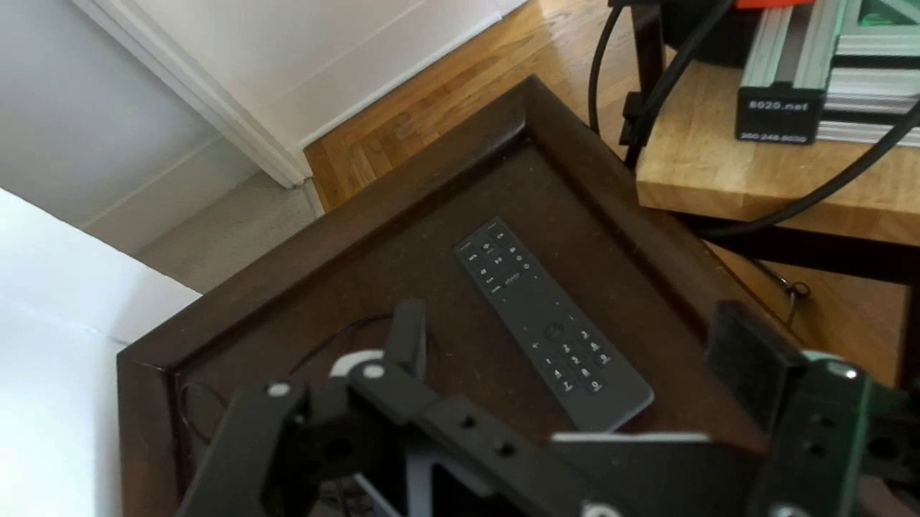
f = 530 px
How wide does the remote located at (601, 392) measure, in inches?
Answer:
The remote located at (601, 392): about 1.7 in.
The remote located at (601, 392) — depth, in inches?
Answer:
Roughly 11.8 in.
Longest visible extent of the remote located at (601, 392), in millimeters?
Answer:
I'd put the remote located at (601, 392) at 160 mm.
